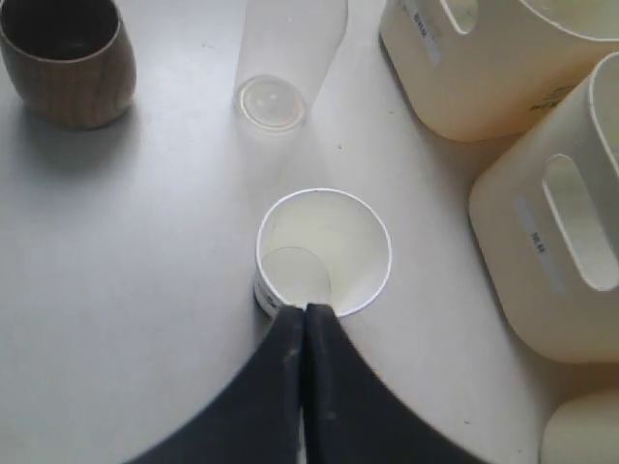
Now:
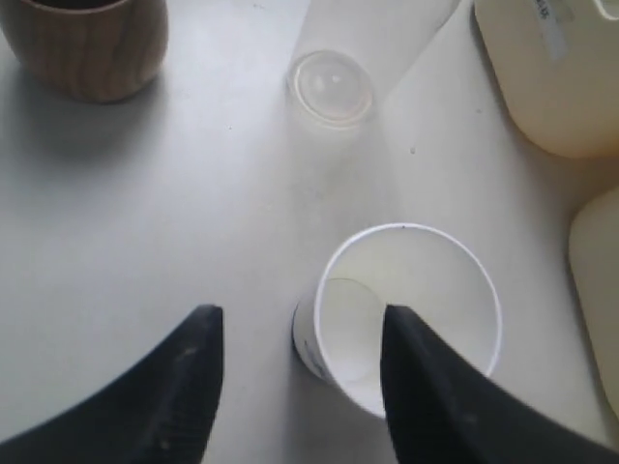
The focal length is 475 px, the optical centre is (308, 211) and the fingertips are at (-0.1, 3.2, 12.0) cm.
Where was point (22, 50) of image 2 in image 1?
[27, 91]
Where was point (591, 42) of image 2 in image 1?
[455, 51]
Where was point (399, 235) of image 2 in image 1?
[314, 198]
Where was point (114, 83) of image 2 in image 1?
[98, 113]
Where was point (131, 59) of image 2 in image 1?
[110, 92]
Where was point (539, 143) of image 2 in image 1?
[439, 133]
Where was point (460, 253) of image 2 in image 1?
[359, 207]
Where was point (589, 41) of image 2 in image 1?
[453, 50]
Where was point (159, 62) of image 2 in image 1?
[131, 93]
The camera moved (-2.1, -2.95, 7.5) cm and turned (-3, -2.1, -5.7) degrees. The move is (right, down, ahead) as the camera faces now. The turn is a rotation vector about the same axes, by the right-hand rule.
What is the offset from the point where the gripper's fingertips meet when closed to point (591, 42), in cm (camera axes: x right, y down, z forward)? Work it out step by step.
In image 1: (455, 51)
Lens distortion: small
With the camera's turn undone = (455, 51) rotated by (3, 2.1, 5.7) degrees = (494, 37)
Shift in x = 494 - 591 = -97 px
Pixels from centre = 494 - 308 = 186 px
Depth = (focal length * move right - pixels from centre * move ahead) / shift = (475 * (-2.1) - 186 * 7.5) / (-97) = (-997.5 - 1395) / (-97) = -2392.5 / (-97) = 24.7 cm
Right of the camera = (x - centre x) * depth / focal length = (591 - 308) * 24.7 / 475 = 14.7 cm
Down from the camera = (y - centre y) * depth / focal length = (42 - 211) * 24.7 / 475 = -8.8 cm
From the fingertips = (right, down, depth) - fingertips = (14.7, -8.8, 24.7) - (-0.1, 3.2, 12.0) = (14.8, -12.0, 12.7) cm
Between the fingers? no
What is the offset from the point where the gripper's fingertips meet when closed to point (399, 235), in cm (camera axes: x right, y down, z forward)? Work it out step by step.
In image 1: (314, 198)
Lens distortion: small
With the camera's turn undone = (314, 198) rotated by (3, 2.1, 5.7) degrees = (334, 175)
Shift in x = 334 - 399 = -65 px
Pixels from centre = 334 - 308 = 26 px
Depth = (focal length * move right - pixels from centre * move ahead) / shift = (475 * (-2.1) - 26 * 7.5) / (-65) = (-997.5 - 195) / (-65) = -1192.5 / (-65) = 18.3 cm
Right of the camera = (x - centre x) * depth / focal length = (399 - 308) * 18.3 / 475 = 3.5 cm
Down from the camera = (y - centre y) * depth / focal length = (235 - 211) * 18.3 / 475 = 0.9 cm
From the fingertips = (right, down, depth) - fingertips = (3.5, 0.9, 18.3) - (-0.1, 3.2, 12.0) = (3.6, -2.3, 6.3) cm
Between the fingers? no
